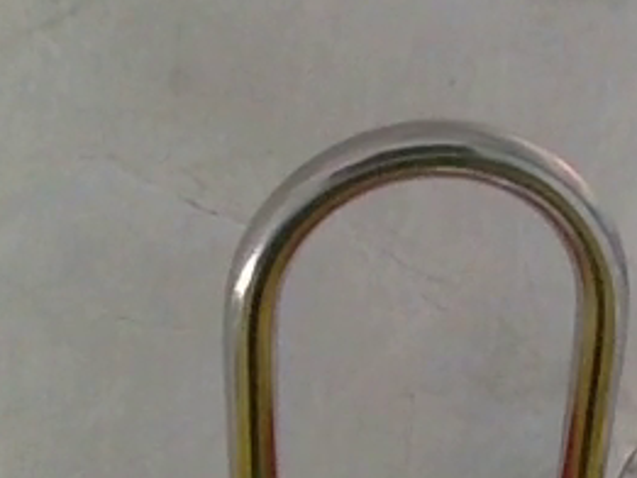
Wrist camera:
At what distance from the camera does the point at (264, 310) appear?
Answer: 7.4 centimetres
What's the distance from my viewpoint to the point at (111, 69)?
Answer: 19.0 centimetres
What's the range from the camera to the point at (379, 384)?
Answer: 24.2 centimetres
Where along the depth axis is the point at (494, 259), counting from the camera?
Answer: 25.7 centimetres
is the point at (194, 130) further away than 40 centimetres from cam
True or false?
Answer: false
